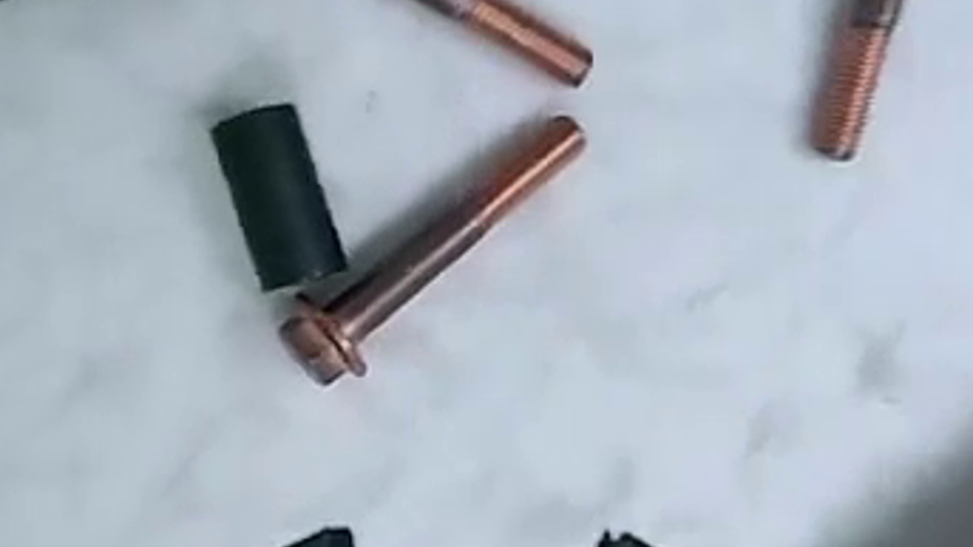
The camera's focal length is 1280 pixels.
The true width of the sleeve is 16 mm.
The sleeve at [276, 194] and the bolt at [435, 245] are 32 mm apart.
Measured end to end, the sleeve is approximately 34 mm.
From the viewpoint of this photo, the sleeve is 240 mm away.
